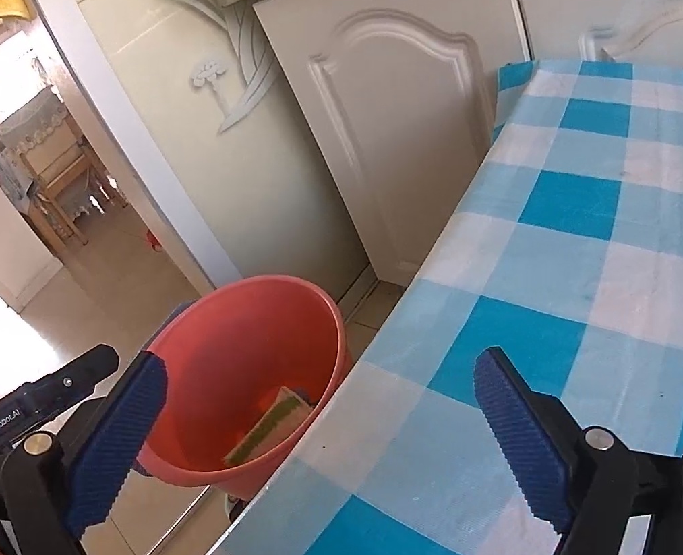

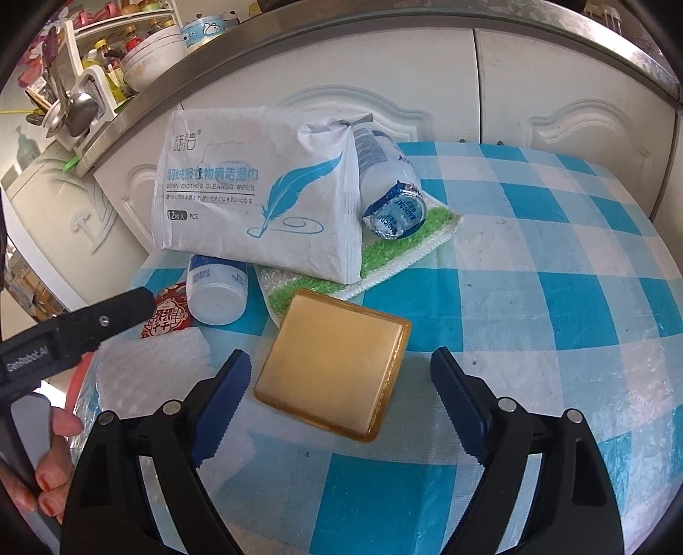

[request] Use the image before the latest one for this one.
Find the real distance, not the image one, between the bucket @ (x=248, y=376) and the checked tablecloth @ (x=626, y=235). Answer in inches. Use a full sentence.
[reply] The distance separating the bucket @ (x=248, y=376) and the checked tablecloth @ (x=626, y=235) is roughly 16.8 in.
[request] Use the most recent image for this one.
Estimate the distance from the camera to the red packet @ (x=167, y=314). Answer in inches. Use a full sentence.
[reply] The red packet @ (x=167, y=314) lies at roughly 6.1 in from the camera.
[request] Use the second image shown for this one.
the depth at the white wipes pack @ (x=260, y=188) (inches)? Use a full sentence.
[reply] The picture puts the white wipes pack @ (x=260, y=188) at a depth of 4.8 in.
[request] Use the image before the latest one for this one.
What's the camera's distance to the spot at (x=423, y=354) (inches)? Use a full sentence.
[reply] The distance from the camera to the spot at (x=423, y=354) comes out to 7.5 in.
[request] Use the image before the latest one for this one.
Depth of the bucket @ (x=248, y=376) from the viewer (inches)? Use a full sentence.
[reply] The bucket @ (x=248, y=376) has a depth from the camera of 19.2 in.
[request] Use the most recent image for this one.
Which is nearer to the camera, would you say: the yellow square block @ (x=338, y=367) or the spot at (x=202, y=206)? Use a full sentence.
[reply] Depth-wise, of the yellow square block @ (x=338, y=367) and the spot at (x=202, y=206), the nearer is the yellow square block @ (x=338, y=367).
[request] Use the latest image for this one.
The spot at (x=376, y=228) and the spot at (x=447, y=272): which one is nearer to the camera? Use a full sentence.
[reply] Between the spot at (x=376, y=228) and the spot at (x=447, y=272), the one closer to the camera is the spot at (x=376, y=228).
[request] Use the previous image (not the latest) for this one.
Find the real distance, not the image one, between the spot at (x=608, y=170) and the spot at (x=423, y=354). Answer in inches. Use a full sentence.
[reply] Going straight from the spot at (x=608, y=170) to the spot at (x=423, y=354) covers 6.8 in.
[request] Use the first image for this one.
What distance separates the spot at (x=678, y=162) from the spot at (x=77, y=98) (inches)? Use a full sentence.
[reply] Measured in 3D, the distance from the spot at (x=678, y=162) to the spot at (x=77, y=98) is 28.7 in.
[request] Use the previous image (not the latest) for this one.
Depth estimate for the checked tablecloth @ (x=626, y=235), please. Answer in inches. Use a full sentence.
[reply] From the lens, the checked tablecloth @ (x=626, y=235) is about 7.4 in away.
